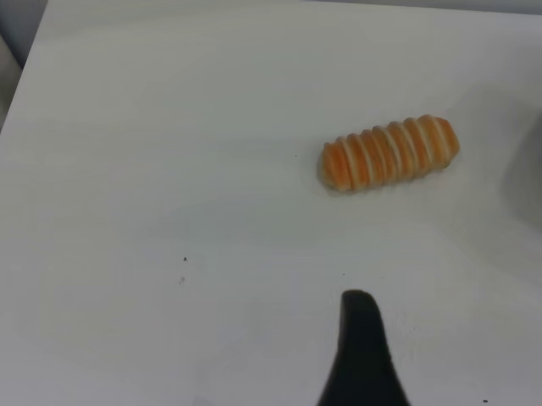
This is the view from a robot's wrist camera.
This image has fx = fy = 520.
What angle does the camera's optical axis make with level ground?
62°.
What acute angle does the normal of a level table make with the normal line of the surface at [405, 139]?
2°.
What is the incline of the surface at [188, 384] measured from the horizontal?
0°.
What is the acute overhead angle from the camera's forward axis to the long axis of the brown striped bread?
69°.
